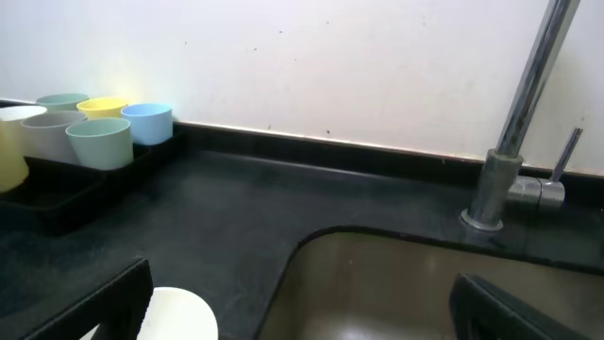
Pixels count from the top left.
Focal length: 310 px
Query: In this picture, how far from the camera is the faucet in cm?
Result: The faucet is at a depth of 35.1 cm.
Query: Is the faucet sitting left or right of the fingertips?
Result: To center on the faucet, the arm must translate right.
